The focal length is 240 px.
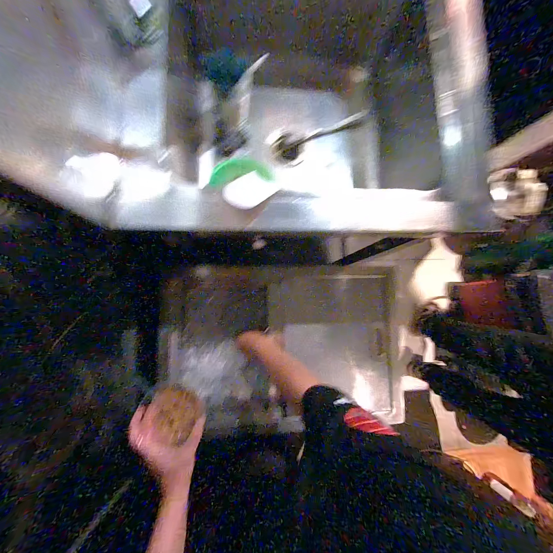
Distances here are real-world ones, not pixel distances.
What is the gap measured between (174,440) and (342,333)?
46.9 cm

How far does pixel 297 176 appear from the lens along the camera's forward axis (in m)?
0.742

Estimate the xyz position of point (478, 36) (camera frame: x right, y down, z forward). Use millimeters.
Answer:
(388, -461, 468)

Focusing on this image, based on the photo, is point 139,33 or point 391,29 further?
point 391,29

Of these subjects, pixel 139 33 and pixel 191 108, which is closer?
pixel 139 33

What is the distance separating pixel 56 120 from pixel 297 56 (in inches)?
22.74

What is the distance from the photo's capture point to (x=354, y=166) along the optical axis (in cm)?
71.5

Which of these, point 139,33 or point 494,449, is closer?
point 139,33

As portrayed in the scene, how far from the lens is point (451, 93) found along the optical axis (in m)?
0.455

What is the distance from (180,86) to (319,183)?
1.407ft

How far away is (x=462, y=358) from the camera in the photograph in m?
1.138

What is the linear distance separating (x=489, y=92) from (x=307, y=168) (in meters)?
0.419

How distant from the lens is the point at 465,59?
0.464m

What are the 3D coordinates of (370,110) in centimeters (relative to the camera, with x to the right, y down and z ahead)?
(25.0, -44.3, 65.0)

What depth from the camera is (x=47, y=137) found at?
0.285 metres

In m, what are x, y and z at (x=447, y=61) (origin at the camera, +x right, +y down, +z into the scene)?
(0.329, -0.413, 0.467)

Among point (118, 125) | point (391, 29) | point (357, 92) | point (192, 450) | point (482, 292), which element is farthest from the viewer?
point (482, 292)

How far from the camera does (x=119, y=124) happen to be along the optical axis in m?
0.384

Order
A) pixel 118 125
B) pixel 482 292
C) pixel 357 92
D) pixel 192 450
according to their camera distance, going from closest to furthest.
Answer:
pixel 118 125 < pixel 192 450 < pixel 357 92 < pixel 482 292

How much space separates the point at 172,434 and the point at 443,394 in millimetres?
1370

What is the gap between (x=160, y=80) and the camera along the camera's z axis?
43.8cm

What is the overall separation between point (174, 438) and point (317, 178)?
73.6cm

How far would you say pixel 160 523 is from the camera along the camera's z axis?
0.375m
